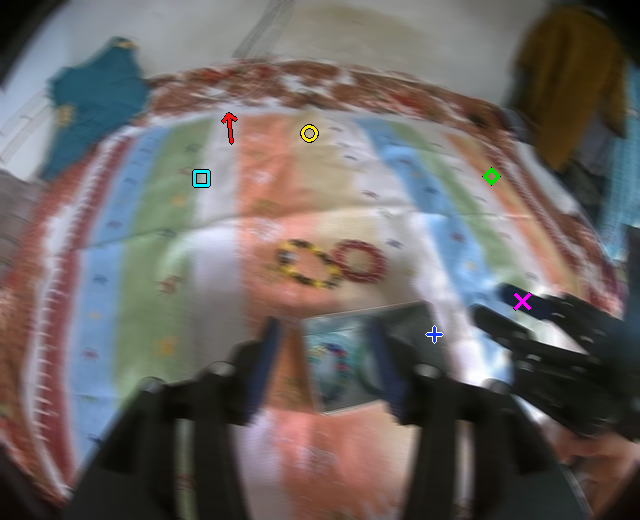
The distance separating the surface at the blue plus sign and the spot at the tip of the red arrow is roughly 0.656 m.
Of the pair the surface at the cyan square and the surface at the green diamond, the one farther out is the surface at the green diamond.
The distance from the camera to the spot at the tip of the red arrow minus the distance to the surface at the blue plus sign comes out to 0.281 m.
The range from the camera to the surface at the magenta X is 0.156 m.
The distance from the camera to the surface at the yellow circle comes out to 0.509 m.
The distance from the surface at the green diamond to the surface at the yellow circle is 0.580 m.
